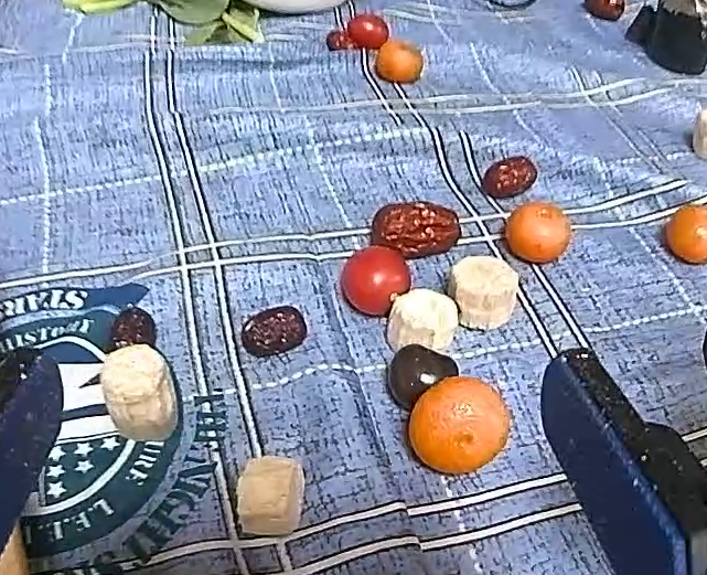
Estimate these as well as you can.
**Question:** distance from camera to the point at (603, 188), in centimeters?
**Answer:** 37cm

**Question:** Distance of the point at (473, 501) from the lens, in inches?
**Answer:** 10in

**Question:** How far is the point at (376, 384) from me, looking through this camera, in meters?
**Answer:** 0.28m

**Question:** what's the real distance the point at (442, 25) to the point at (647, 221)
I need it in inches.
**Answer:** 10in

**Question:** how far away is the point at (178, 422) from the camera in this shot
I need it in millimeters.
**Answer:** 259mm

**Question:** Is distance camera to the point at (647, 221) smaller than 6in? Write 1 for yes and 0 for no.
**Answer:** 0

